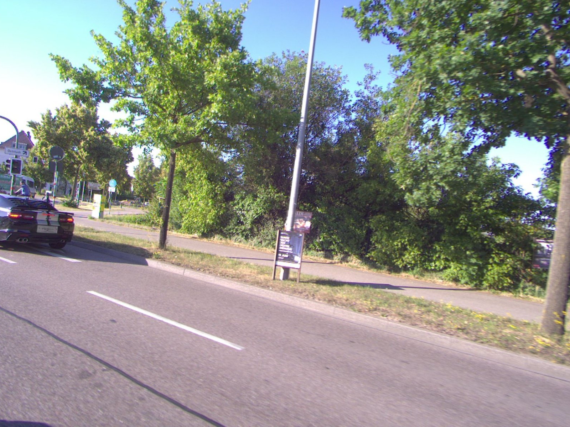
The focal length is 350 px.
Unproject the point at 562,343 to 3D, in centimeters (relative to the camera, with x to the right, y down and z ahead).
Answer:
(459, 208, 605)

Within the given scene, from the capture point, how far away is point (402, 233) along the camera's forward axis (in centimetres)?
1220

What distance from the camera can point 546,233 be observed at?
11.3 m

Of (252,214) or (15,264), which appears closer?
(15,264)

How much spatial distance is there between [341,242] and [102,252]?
27.4ft

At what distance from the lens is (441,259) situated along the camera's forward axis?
11.8 metres

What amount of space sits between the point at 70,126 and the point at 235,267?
28.9 m

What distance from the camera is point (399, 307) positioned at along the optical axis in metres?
7.60

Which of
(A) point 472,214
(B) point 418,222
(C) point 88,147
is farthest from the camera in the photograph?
(C) point 88,147

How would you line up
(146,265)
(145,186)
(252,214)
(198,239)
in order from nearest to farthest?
(146,265), (252,214), (198,239), (145,186)

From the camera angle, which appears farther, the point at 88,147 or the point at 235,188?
the point at 88,147

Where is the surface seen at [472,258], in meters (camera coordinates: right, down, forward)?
(5.69, 1.32, 11.01)

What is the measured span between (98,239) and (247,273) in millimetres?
6251

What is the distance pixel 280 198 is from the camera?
15.6m

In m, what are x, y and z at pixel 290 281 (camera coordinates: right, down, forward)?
(0.13, 1.65, 8.87)

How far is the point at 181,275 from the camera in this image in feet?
28.0

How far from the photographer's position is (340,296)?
7.78 m

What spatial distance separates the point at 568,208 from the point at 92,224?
1909 centimetres

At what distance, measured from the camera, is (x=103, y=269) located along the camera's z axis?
7.83 meters

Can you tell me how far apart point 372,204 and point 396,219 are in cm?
140

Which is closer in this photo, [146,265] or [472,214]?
[146,265]

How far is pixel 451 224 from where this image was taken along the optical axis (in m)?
12.0

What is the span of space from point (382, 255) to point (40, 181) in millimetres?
76524
